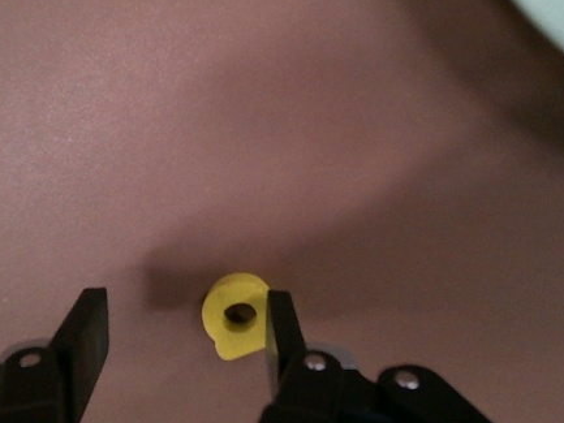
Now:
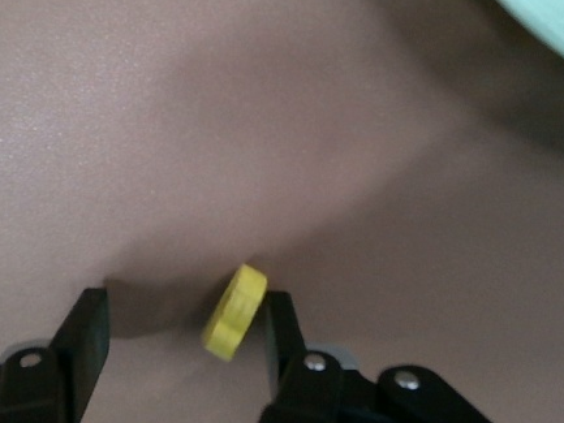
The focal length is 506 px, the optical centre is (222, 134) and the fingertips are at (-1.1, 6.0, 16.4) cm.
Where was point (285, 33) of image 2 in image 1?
[321, 37]
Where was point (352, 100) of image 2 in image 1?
[379, 102]
